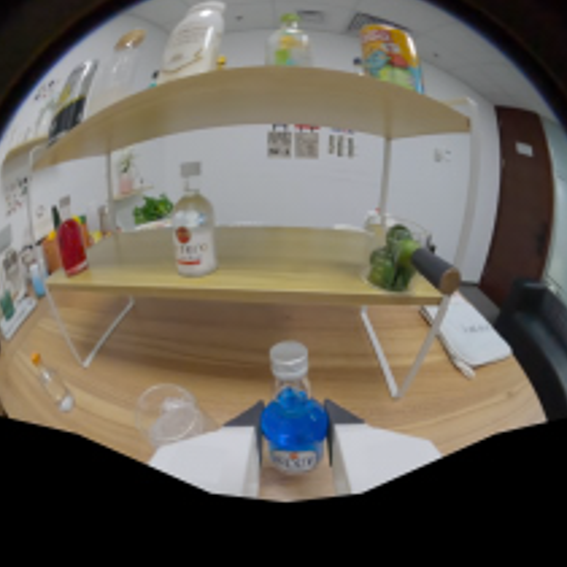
Straight-line distance, the shelf at (x=255, y=276) to the point at (x=471, y=241) (m)? Leave out the unit.
2.848

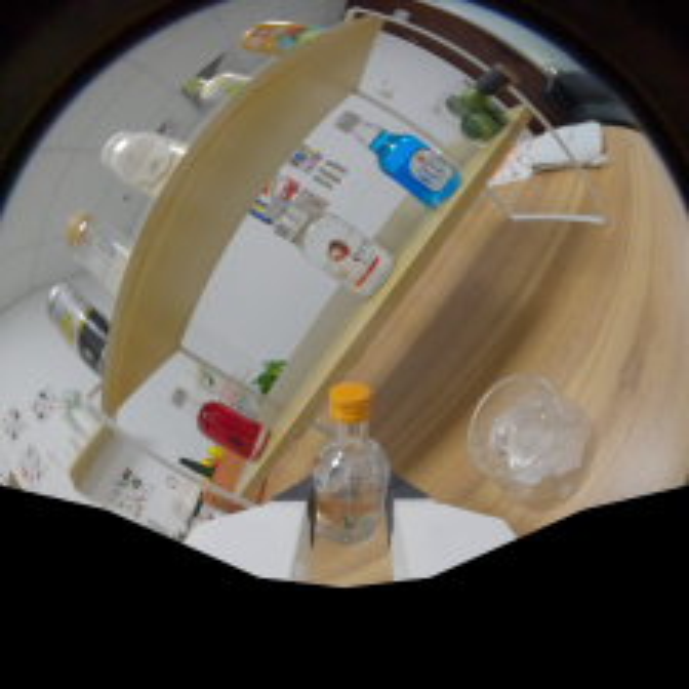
Straight-line distance, the red bottle at (x=232, y=426) to the orange cap at (x=352, y=404) (m)? Leave out the unit.
0.171

